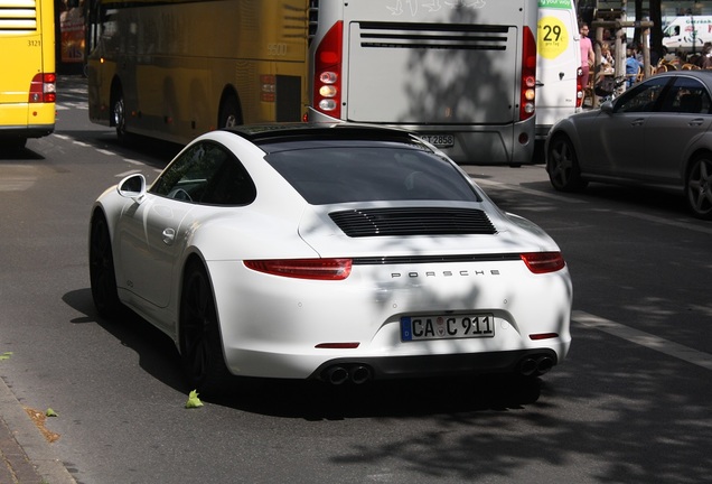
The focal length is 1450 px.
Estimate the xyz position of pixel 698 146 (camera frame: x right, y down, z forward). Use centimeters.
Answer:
(368, -103, 1565)

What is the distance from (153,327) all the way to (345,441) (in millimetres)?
3083

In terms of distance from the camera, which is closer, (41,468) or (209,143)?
(41,468)

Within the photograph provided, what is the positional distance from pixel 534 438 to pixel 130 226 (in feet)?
10.3

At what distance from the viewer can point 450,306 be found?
6.72m

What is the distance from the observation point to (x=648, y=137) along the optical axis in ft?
54.4

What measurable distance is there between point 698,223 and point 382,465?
9.72 meters

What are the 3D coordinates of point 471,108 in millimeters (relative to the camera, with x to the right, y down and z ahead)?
(1373, -1585, 17219)

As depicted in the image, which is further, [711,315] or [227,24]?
[227,24]

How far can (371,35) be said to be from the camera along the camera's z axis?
1656 cm

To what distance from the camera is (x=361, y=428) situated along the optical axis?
6.79 metres

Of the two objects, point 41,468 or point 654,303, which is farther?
point 654,303

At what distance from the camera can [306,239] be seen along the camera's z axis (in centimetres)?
683

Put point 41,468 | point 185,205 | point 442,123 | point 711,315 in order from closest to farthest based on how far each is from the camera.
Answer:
1. point 41,468
2. point 185,205
3. point 711,315
4. point 442,123

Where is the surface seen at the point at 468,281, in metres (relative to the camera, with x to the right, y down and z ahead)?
(0.52, 0.18, 6.76)

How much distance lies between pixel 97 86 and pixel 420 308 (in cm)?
2066

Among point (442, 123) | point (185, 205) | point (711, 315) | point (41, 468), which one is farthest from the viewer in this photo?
point (442, 123)

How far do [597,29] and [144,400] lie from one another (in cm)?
2365

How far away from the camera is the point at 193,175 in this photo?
26.9 ft

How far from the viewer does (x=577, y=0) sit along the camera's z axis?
31.1 m

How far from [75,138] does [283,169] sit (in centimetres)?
2088

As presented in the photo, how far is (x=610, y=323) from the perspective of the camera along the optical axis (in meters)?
9.53

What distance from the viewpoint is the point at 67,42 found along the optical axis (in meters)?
60.8
